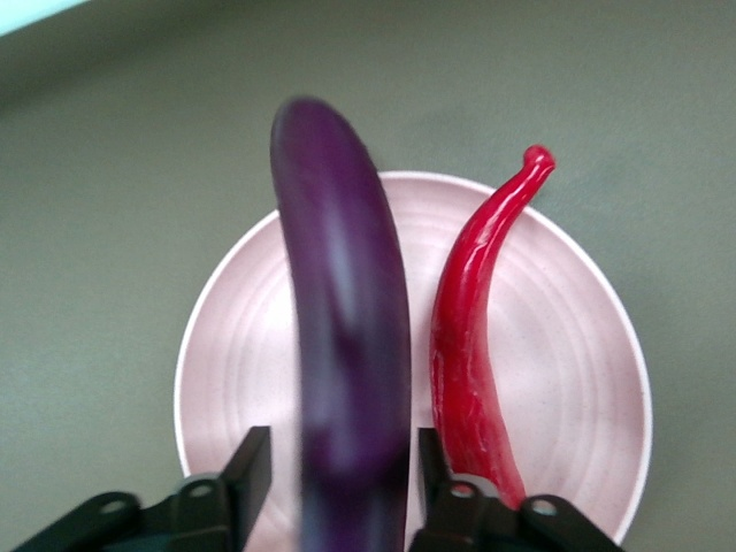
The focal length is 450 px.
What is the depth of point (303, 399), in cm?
15.1
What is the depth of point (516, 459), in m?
0.195
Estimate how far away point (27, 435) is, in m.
0.239
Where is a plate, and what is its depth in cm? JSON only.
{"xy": [243, 346], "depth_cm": 20.9}
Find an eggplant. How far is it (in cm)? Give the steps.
Location: (339, 322)
Edges: (298, 328), (408, 320)
Apparent size = sqrt((408 - 298)^2 + (328 - 320)^2) = 110 px
Real size: about 3.9 cm
Distance from the camera = focal length * real size / apparent size = 450 * 3.9 / 110 = 16.0 cm
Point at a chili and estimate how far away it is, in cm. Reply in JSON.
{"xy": [466, 346], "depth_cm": 19.3}
